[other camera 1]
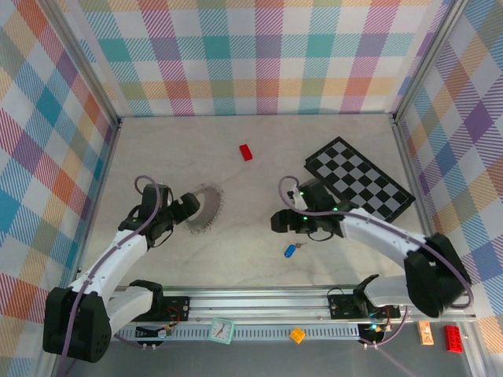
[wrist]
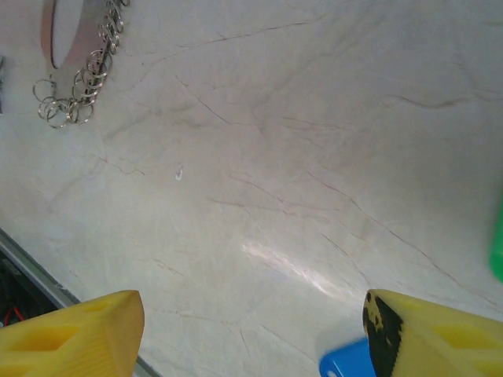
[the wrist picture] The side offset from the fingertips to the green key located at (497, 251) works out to 9.5 cm to the right.
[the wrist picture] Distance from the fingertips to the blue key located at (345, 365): 9.6 cm.
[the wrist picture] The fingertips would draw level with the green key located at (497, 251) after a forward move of 2.9 cm.
